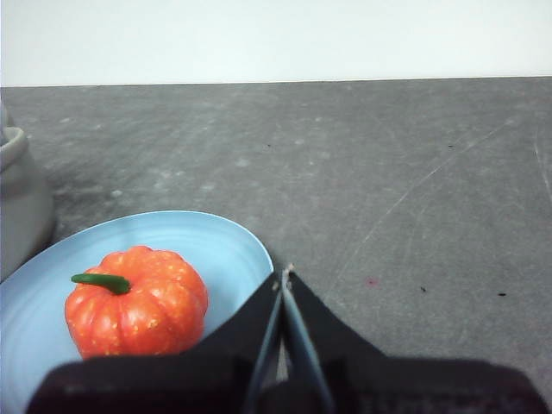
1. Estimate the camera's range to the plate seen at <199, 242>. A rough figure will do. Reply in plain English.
333 millimeters.
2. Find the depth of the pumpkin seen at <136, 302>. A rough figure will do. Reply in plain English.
212 millimeters, roughly.
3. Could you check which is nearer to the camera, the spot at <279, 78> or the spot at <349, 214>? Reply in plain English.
It looks like the spot at <349, 214> is nearer.
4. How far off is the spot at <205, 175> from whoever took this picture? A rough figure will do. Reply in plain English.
452 millimeters or so.
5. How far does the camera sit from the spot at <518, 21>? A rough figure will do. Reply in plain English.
627 millimeters from the camera.
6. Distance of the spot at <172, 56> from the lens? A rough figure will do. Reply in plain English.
Close to 767 millimeters.
